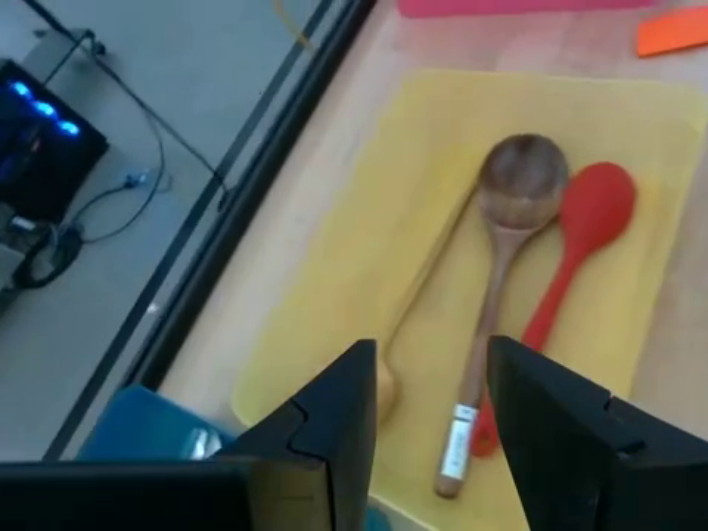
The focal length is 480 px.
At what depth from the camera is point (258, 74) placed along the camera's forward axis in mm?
2130

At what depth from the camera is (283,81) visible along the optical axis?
2.026 meters

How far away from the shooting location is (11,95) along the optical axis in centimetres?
202.9

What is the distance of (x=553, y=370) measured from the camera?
8.3 cm

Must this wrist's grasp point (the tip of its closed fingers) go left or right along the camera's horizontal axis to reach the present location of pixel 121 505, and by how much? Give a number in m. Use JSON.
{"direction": "left", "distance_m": 0.035}

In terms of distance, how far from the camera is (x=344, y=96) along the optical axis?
0.452 m

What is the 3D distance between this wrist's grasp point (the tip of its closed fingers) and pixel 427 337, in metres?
0.203

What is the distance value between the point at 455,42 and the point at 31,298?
216.5 cm

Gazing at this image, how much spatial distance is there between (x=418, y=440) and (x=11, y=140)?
237.6cm

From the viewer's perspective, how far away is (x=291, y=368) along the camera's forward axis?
0.293m

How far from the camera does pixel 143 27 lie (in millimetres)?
2804

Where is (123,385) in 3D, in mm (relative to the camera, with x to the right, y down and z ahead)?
(-176, 92, 373)

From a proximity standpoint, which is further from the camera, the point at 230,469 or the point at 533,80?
the point at 533,80

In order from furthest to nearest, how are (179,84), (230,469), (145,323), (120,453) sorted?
(179,84) → (145,323) → (120,453) → (230,469)

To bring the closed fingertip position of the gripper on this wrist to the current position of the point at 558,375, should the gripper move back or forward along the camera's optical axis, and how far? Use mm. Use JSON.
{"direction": "back", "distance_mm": 28}

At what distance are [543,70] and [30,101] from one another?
2345mm

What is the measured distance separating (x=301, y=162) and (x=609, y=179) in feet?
0.840

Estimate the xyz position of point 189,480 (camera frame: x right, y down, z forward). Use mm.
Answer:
(-12, 16, 36)

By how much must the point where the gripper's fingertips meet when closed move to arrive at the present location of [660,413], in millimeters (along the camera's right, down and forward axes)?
(142, 56, 127)

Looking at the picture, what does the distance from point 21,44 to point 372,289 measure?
352.2 cm

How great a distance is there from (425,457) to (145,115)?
2.473m

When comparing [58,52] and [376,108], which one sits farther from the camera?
[58,52]

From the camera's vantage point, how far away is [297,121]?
450 millimetres

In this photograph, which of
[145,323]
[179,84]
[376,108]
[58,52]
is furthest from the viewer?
[58,52]

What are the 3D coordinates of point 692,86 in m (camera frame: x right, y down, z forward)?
(0.232, -0.123, 0.312)

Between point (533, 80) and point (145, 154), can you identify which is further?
point (145, 154)

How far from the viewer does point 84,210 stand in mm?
2175
